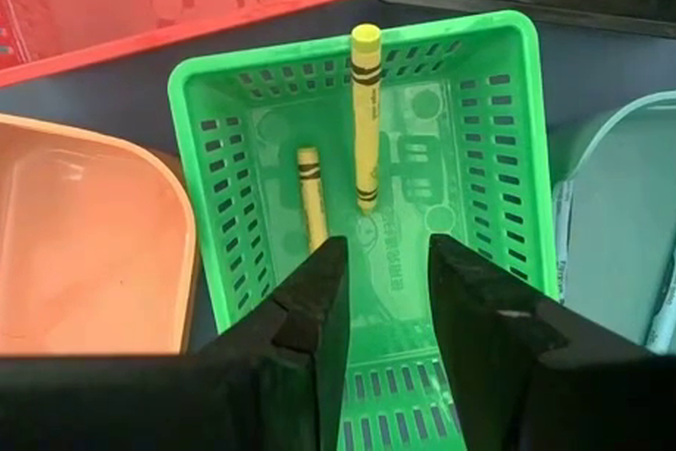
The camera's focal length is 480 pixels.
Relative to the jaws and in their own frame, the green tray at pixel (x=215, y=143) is 5.4cm to the left, 1.1cm up and 6.2cm forward.
